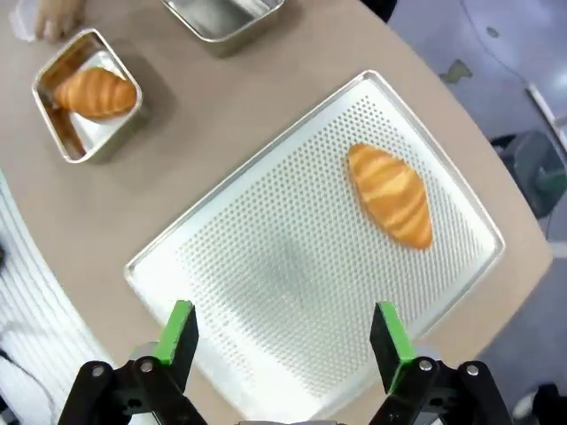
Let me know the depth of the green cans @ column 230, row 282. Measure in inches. green cans not found
Are the camera and the perforated metal tray @ column 267, row 266 less than 7.4 inches apart? nope
I'd like the distance from the camera to the point at column 462, row 170. Measure in inches. 15.1 inches
